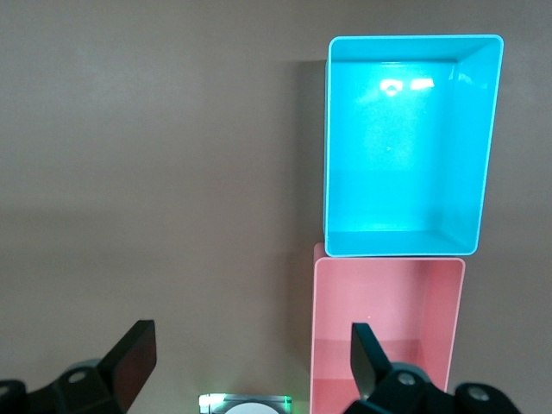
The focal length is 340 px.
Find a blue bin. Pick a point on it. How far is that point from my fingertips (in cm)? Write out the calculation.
Where the fingertips would meet: pixel (256, 329), depth: about 16.4 cm
Blue bin: pixel (410, 99), depth: about 56.9 cm
Ahead = object depth - fingertip depth = 56.9 - 16.4 = 40.5 cm
Right of the fingertips: about 23.8 cm
Down from the fingertips: about -24.6 cm
Straight-line distance = sqrt(ahead^2 + right^2 + down^2) = sqrt(40.5^2 + 23.8^2 + (-24.6)^2) = 53.0 cm
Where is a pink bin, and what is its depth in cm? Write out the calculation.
Pixel: (407, 297)
Edges: (312, 328), (454, 332)
Span in the image = sqrt((454 - 312)^2 + (332 - 328)^2) = 142 px
Physical span: about 25.4 cm
Distance = focal length * physical span / span in the image = 340 * 25.4 / 142 = 60.8 cm
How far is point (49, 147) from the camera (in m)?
0.588
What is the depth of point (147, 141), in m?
0.585
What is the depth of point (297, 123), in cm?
57.8
